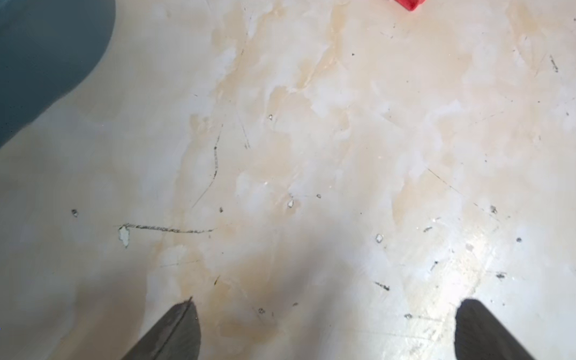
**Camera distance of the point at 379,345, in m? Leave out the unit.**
0.149

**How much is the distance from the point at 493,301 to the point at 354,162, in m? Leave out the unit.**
0.080

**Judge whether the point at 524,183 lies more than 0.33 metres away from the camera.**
no

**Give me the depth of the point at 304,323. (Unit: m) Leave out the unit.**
0.149

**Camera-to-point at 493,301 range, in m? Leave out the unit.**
0.153

